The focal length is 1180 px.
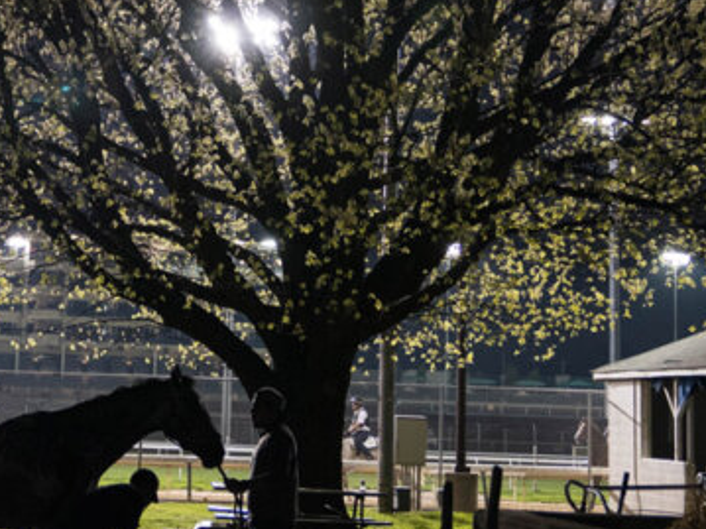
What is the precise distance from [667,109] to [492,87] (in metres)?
2.53

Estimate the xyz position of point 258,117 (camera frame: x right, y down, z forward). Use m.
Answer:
(-1.44, -2.24, 17.91)

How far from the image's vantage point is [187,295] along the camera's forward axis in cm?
1853

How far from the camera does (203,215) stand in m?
18.6

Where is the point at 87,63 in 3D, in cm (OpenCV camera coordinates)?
(-392, -297, 1705)

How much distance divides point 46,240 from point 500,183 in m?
7.34

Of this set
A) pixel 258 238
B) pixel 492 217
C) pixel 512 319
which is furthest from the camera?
pixel 258 238

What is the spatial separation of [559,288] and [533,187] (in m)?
6.76

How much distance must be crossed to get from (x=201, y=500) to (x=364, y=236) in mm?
16348

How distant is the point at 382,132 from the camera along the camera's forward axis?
58.3 ft

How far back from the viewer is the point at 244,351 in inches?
761

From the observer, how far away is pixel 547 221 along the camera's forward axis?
17.6 meters

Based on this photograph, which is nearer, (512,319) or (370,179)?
(370,179)

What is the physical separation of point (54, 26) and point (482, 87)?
6.29m

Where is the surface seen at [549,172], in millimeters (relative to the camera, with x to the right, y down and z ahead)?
(2644, -1299, 16977)

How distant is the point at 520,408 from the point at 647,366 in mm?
40366

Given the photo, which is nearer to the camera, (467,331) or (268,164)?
(268,164)

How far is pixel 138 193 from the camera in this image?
1767cm

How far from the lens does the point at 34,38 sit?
18012 mm

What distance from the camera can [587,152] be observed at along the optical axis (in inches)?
684

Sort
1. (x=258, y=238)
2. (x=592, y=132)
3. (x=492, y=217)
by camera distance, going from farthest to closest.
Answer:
(x=258, y=238) > (x=592, y=132) > (x=492, y=217)

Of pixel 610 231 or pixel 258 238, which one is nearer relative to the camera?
pixel 610 231

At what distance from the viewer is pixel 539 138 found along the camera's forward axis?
17196mm
